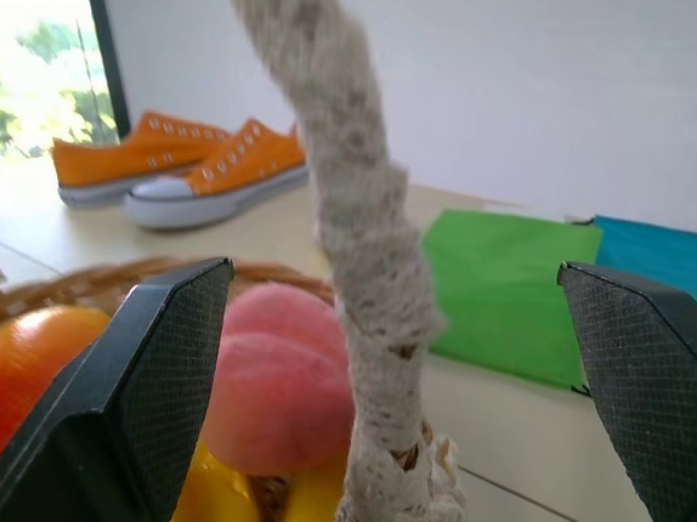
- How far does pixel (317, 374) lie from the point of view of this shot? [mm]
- It's roughly 165 mm from the lens.
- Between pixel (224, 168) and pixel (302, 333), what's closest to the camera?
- Pixel (302, 333) is closer to the camera.
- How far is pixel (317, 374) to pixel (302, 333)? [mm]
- Close to 18 mm.
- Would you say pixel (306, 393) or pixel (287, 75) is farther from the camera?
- Pixel (306, 393) sits farther back.
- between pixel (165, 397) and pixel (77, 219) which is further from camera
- The more distant is pixel (77, 219).
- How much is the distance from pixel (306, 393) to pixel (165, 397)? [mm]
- Somewhere around 95 mm.
